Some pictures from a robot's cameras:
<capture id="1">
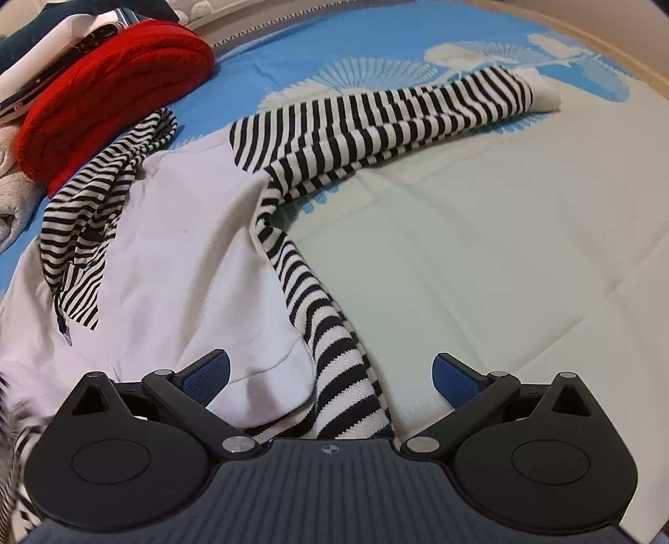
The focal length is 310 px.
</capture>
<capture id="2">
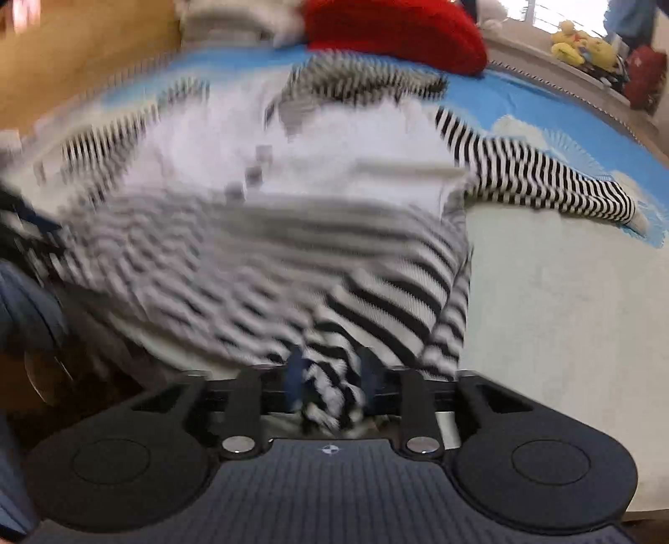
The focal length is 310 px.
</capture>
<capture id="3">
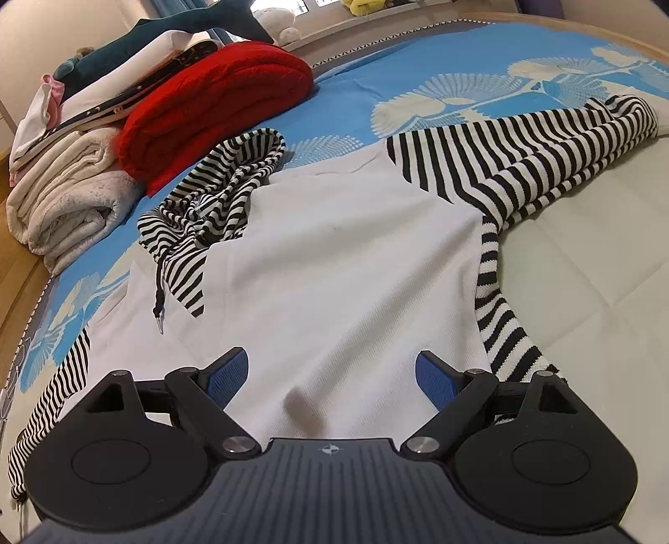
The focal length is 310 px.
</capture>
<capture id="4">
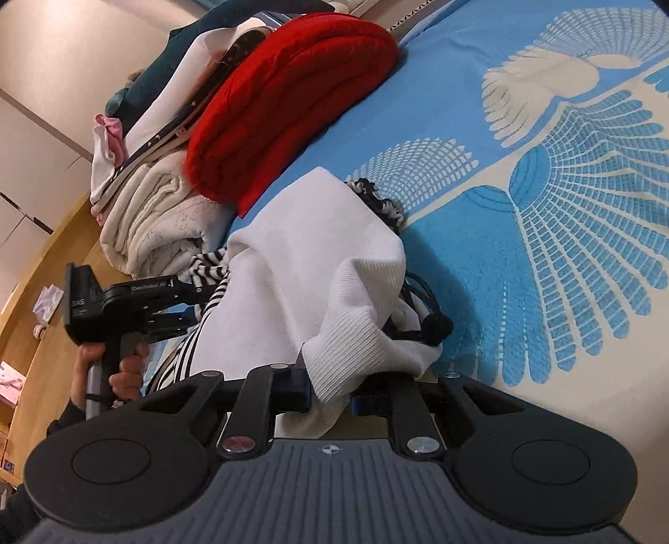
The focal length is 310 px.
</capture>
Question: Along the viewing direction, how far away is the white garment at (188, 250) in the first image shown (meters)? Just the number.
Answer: 0.252

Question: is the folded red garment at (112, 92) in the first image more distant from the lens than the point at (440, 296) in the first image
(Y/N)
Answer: Y

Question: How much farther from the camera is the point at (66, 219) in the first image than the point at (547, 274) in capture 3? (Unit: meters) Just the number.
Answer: 0.113

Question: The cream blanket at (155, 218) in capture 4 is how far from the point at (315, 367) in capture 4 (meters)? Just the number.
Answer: 0.973

